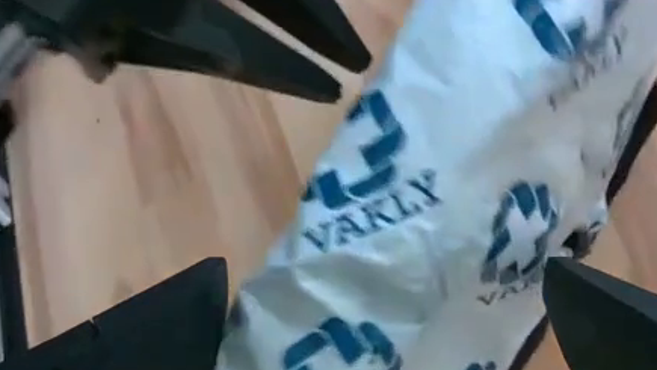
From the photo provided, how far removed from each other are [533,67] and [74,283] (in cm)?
26.7

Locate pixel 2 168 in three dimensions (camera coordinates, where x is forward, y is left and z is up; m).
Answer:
(0.328, 0.212, 0.011)

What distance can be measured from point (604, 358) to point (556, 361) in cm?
8.4

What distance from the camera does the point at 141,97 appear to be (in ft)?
0.93

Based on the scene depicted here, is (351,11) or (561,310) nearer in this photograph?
(561,310)

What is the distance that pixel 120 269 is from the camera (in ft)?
0.85

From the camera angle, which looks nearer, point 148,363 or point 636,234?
point 148,363

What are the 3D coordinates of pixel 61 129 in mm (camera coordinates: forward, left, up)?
(308, 163, 34)

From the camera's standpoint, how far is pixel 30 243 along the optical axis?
29.7 cm

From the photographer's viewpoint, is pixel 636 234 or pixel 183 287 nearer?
pixel 183 287

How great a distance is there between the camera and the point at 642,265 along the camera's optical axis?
0.499 ft

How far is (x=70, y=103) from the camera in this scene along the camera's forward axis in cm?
31.0

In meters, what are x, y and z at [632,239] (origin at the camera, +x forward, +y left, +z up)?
(0.156, -0.101, -0.018)

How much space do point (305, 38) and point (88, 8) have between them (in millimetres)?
59

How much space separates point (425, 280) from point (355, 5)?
179mm

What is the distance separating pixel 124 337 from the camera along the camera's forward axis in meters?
0.07

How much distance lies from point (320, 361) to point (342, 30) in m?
0.10

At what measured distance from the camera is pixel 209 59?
0.14 meters

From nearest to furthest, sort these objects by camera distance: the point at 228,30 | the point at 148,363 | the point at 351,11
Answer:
the point at 148,363 → the point at 228,30 → the point at 351,11

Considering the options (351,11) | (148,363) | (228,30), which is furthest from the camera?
(351,11)

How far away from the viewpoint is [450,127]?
84 mm

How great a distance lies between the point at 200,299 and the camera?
0.292 feet

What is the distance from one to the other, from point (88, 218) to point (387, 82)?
0.24 meters
